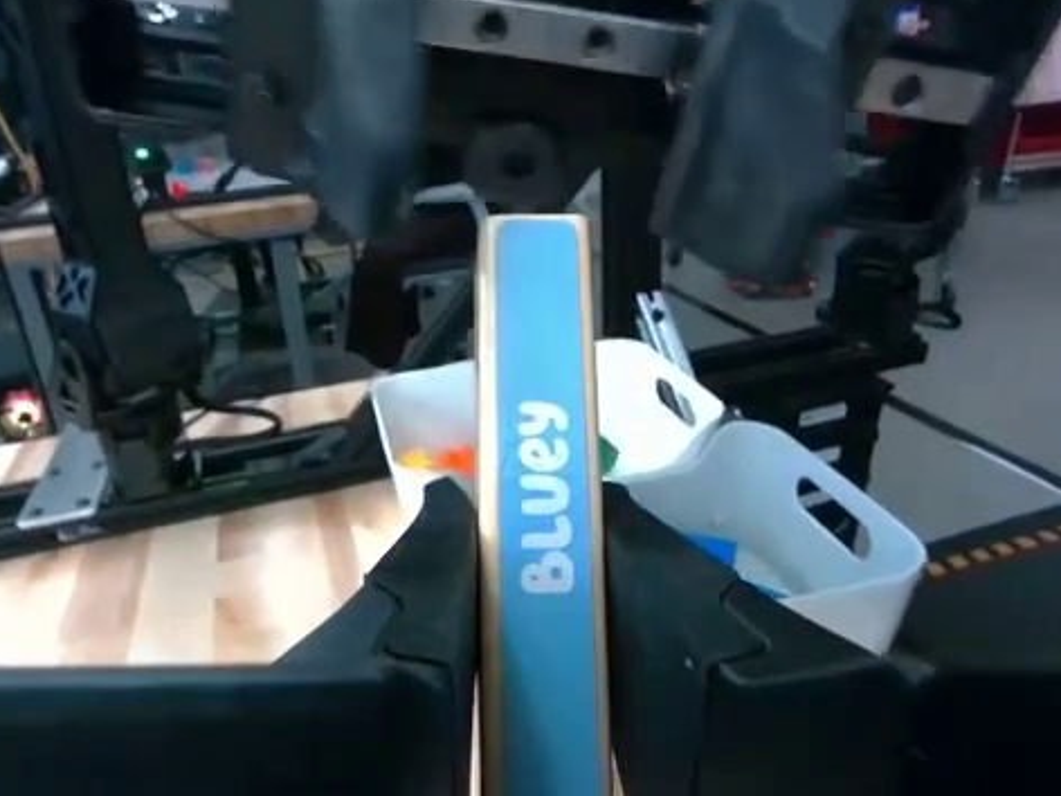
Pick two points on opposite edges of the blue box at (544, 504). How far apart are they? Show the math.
Physical size ≈ 1.5 cm
Edge pixels: (477, 506), (598, 504)
Size in the image = √((598 - 477)² + (506 - 504)²) = 121 px
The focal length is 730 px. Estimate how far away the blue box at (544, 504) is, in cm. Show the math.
Depth = focal length × physical size / size in the image = 730 × 1.5 / 121 = 9.0 cm
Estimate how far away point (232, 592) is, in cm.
43.1
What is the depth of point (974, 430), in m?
1.951
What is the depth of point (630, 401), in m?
0.513
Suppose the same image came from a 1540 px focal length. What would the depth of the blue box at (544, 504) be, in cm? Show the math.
Depth = focal length × physical size / size in the image = 1540 × 1.5 / 121 = 19.1 cm
